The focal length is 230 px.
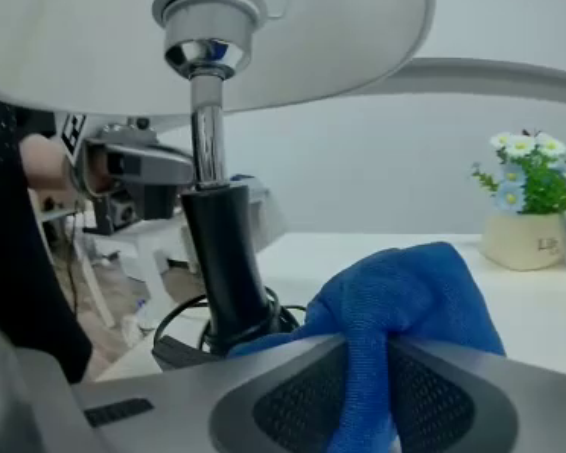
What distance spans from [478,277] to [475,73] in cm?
144.6

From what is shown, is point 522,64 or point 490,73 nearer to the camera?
point 522,64

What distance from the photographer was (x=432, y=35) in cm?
84.6

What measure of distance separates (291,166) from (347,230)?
60.6 centimetres

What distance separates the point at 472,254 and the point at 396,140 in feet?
3.92

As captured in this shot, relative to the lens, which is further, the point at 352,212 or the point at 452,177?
the point at 352,212

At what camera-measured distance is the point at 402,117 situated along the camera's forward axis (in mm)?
1181

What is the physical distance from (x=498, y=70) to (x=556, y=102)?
1.435ft

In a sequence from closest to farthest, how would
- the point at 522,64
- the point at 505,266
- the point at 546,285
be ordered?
the point at 546,285, the point at 505,266, the point at 522,64

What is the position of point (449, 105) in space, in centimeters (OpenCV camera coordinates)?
(92.1, -74.1, 101.4)

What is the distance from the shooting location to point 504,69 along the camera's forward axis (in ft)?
2.47

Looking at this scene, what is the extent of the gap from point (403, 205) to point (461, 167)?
1.456ft

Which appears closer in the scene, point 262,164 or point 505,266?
point 505,266

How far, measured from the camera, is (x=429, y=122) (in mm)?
1103

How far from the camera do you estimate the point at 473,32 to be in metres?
0.72

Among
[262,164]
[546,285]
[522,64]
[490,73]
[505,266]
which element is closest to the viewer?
[546,285]

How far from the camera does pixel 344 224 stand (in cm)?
156.9

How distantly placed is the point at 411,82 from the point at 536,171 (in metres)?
1.33

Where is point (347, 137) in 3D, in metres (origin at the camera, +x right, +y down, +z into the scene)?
(0.389, -0.580, 1.392)

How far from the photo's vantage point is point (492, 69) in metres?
0.81

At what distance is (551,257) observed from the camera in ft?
0.53

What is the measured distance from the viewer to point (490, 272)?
213 mm

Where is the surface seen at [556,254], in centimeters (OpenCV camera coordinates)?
(34.1, 3.9, 15.8)
